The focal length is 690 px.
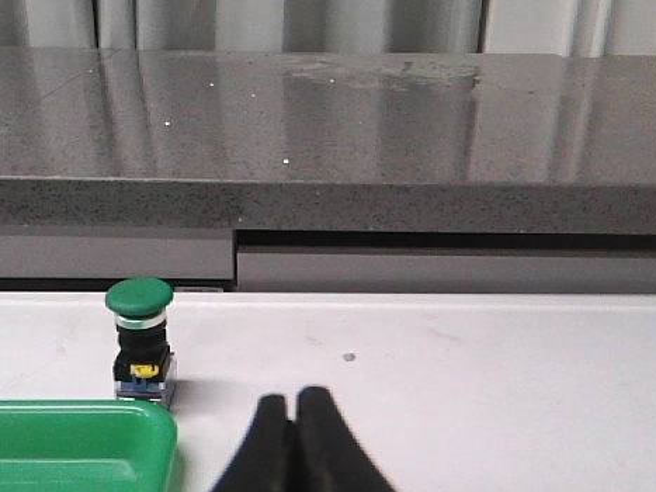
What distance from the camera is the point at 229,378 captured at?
0.452m

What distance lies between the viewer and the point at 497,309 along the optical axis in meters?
0.550

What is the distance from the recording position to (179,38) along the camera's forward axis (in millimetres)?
1088

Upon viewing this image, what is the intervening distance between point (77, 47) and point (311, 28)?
365 mm

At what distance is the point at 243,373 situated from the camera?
1.501ft

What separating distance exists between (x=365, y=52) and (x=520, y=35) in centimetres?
23.8

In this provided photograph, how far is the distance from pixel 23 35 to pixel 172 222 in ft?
2.401

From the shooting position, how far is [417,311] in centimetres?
54.3

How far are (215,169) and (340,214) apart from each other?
104mm

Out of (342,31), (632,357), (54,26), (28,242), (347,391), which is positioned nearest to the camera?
(347,391)

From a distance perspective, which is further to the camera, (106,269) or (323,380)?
(106,269)

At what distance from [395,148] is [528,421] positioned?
26.7 cm

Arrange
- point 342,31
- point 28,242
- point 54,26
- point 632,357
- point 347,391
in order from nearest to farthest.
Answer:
point 347,391
point 632,357
point 28,242
point 54,26
point 342,31

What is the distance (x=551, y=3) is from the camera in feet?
3.526

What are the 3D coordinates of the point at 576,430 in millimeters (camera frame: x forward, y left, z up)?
(421, -147, -109)

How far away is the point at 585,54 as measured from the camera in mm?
1104

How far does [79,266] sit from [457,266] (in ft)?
1.003

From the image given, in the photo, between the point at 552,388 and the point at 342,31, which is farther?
the point at 342,31

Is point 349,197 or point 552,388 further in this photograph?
point 349,197

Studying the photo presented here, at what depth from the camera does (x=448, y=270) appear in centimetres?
56.9

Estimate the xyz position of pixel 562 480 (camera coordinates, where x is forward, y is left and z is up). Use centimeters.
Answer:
(38.3, -12.6, -12.6)

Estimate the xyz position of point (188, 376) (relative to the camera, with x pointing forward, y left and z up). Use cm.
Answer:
(45.2, 9.2, -8.6)

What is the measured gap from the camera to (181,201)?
515 millimetres
